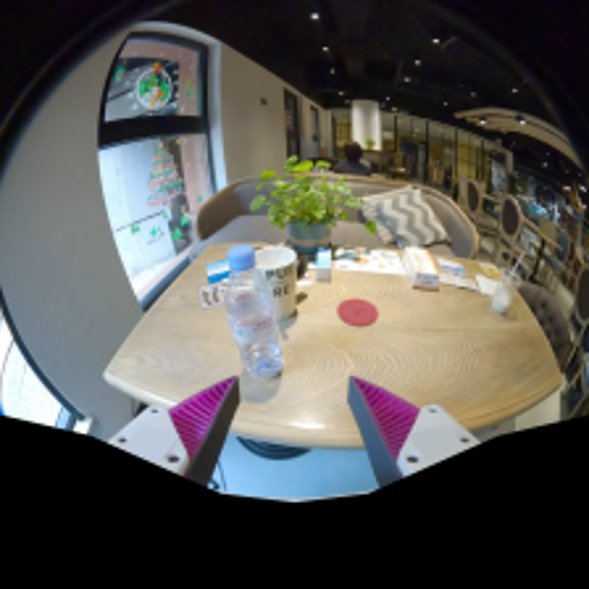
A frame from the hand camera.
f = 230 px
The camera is 32 cm above the table.
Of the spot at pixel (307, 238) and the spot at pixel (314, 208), the spot at pixel (314, 208) is higher.
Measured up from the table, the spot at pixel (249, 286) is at 18 cm.
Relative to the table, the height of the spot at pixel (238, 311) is 15 cm.
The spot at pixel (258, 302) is 15 cm above the table.
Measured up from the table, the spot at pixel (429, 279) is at 3 cm.
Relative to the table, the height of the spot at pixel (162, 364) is 0 cm.
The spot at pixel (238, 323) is 13 cm above the table.
